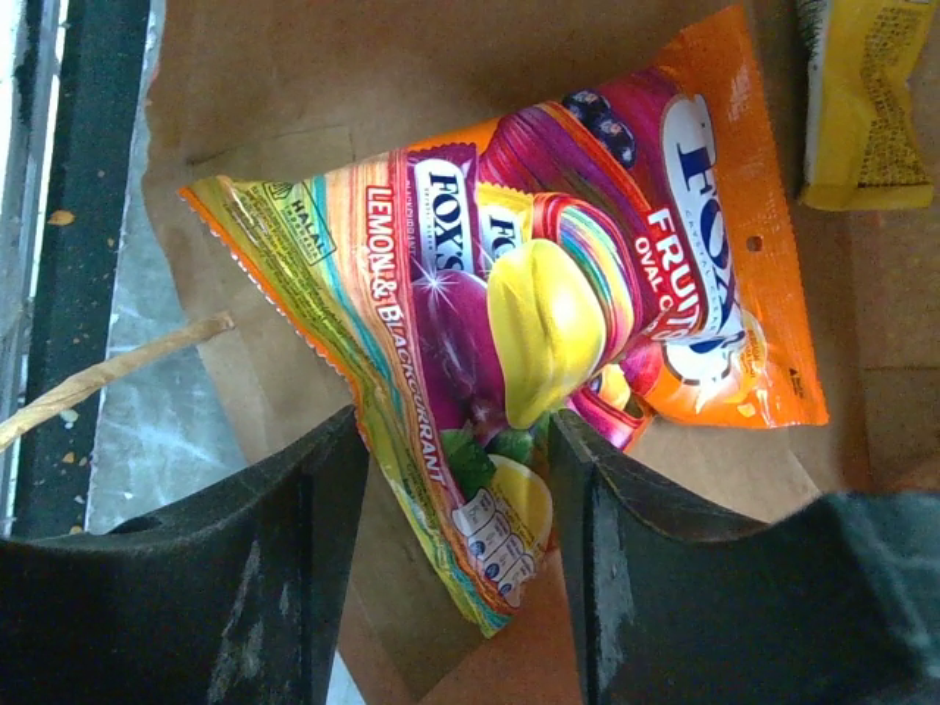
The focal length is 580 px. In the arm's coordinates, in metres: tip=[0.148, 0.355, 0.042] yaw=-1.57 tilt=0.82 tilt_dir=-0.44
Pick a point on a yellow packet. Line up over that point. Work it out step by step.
Yellow packet: at (859, 103)
Where the gripper would land: (469, 413)
Gap right in the picture ≈ 0.156 m
Gap up in the picture ≈ 0.096 m
Picture right, in the arm's axes = (cos(yaw), sin(yaw)) = (cos(-1.57), sin(-1.57)) = (0.001, -1.000)
Picture up, in the arm's axes = (-sin(yaw), cos(yaw)) = (1.000, 0.001)
Move = gap right × picture right + gap up × picture up = 0.156 × (0.001, -1.000) + 0.096 × (1.000, 0.001) = (0.096, -0.156) m
Goal = tip + move = (0.148, 0.355) + (0.096, -0.156) = (0.244, 0.199) m
Length of the move = √(0.096² + (-0.156)²) = 0.183 m
Lined up to begin with (within 0.02 m)? 0.183 ≥ 0.02, so no
